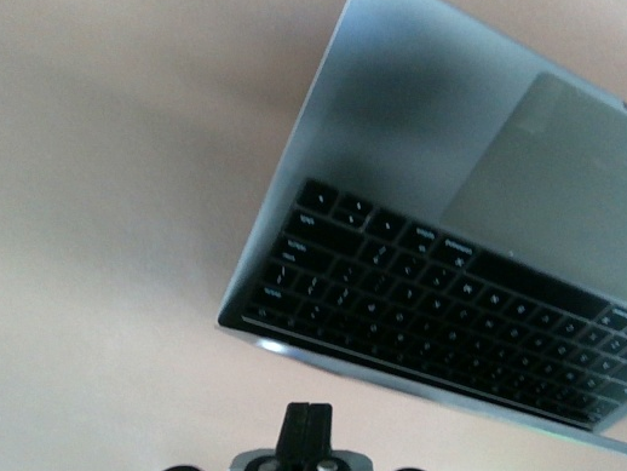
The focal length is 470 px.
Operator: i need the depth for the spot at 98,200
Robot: 248 millimeters
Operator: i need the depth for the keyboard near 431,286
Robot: 262 millimeters
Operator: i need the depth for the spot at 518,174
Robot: 220 millimeters
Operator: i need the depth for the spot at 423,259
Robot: 252 millimeters
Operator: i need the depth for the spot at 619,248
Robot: 242 millimeters
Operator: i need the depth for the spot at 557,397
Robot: 316 millimeters
